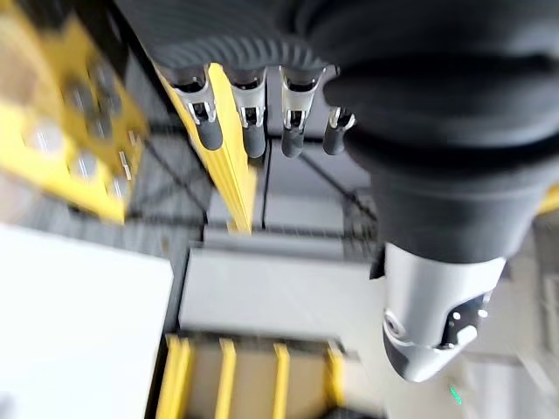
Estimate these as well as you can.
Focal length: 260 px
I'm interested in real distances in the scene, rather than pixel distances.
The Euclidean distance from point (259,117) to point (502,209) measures 12.7 cm.
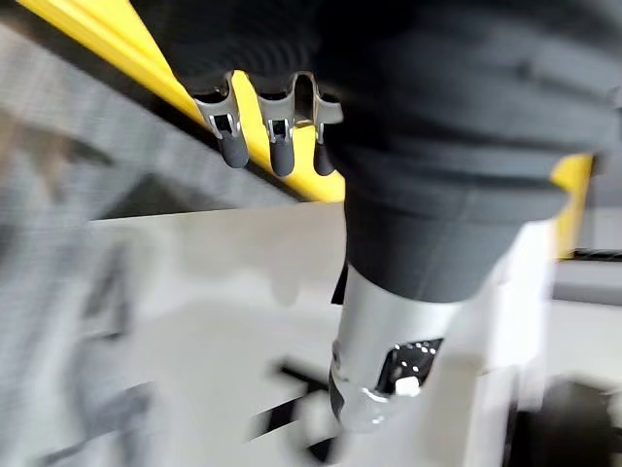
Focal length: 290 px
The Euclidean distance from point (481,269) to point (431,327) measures 1.9 cm.
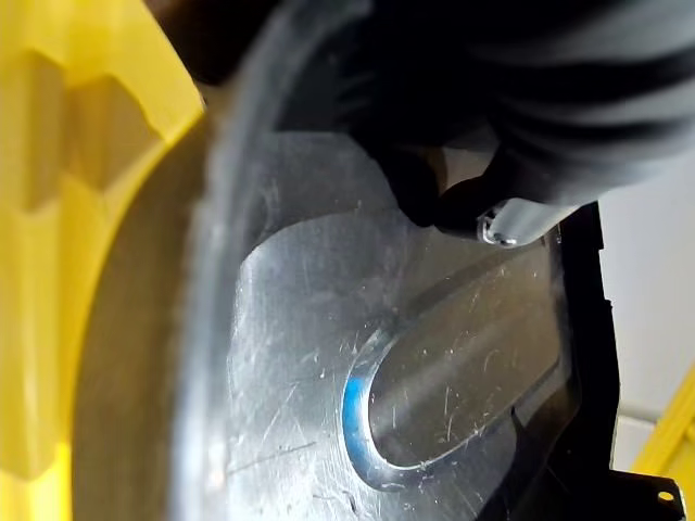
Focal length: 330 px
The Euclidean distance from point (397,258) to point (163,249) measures 5.4 cm.
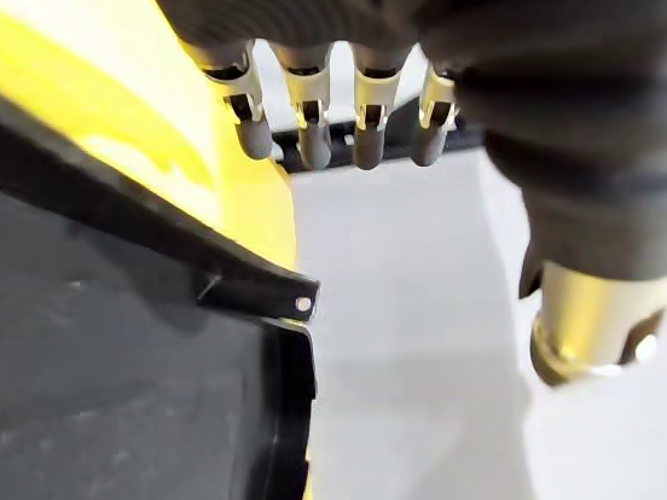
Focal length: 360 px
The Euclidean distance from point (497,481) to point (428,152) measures 44.2 cm.
